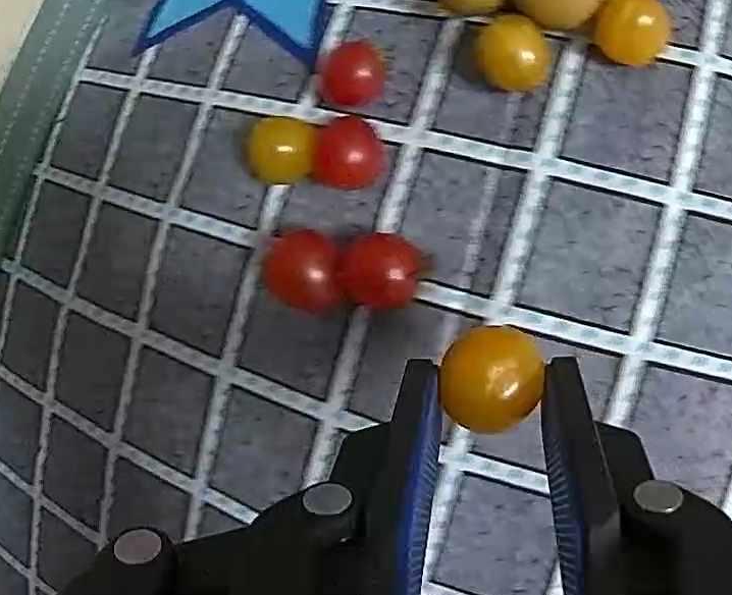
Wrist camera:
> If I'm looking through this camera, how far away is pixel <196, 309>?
Depth: 8.0 in.
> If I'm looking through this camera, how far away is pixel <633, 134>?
Depth: 6.2 in.
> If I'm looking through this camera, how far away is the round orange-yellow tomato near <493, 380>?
Depth: 4.2 in.
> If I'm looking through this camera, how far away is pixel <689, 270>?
Depth: 6.0 in.
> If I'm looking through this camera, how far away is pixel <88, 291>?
Depth: 8.8 in.
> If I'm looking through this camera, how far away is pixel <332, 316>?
Depth: 7.4 in.
